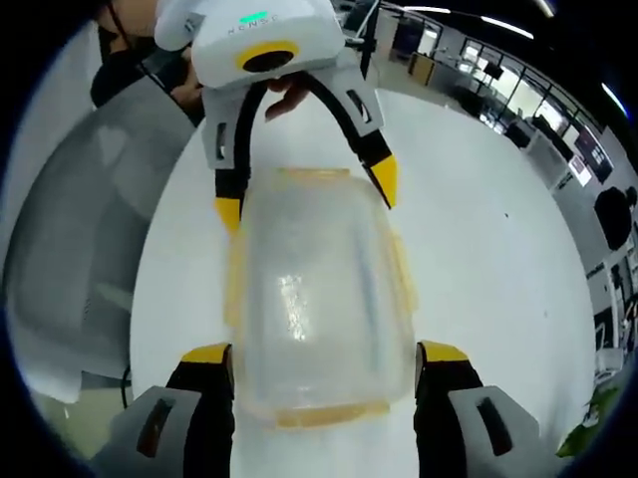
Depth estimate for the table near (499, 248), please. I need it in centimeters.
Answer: Estimated at 25.4cm.
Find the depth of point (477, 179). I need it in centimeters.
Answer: It's roughly 33.5cm from the lens.
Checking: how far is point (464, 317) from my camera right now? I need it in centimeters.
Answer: It's 19.5cm away.
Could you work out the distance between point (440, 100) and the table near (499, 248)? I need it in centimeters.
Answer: Roughly 421.3cm in a straight line.
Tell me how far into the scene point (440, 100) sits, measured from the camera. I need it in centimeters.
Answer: About 279.9cm from the camera.
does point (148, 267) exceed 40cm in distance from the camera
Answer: Nope.
